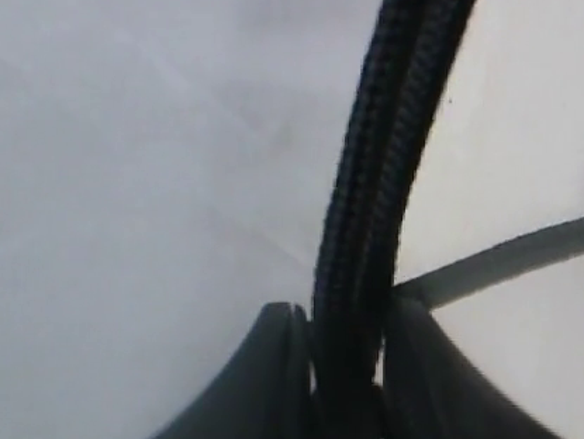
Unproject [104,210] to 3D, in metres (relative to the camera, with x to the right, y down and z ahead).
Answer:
(-0.083, -0.004, 0.317)

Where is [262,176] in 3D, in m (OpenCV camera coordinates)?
(-0.015, -0.022, 0.353)

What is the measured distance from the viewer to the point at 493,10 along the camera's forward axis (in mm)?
350

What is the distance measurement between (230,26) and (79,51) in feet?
0.232

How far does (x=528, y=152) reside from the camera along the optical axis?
1.060ft

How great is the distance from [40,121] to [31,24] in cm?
3.9

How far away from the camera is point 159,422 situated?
35.4 cm

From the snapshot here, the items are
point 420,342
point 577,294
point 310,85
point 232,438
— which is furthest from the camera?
point 310,85

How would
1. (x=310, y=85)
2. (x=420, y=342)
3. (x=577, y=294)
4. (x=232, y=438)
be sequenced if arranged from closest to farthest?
(x=232, y=438) → (x=420, y=342) → (x=577, y=294) → (x=310, y=85)

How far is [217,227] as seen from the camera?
347mm

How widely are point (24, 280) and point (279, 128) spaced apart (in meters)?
0.136

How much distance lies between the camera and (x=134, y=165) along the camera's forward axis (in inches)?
12.58

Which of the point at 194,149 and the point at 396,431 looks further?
the point at 194,149

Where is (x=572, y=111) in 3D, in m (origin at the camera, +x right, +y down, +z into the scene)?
(0.126, -0.049, 0.304)

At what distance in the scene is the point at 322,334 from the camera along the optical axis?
11.3cm

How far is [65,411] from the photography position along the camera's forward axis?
328 mm

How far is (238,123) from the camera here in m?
0.342

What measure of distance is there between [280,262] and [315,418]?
25.4 cm

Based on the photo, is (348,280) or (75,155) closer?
(348,280)

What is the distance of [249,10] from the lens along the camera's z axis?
33.4 cm

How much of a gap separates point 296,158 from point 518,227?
0.386ft

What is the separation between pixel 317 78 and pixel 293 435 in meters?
0.292
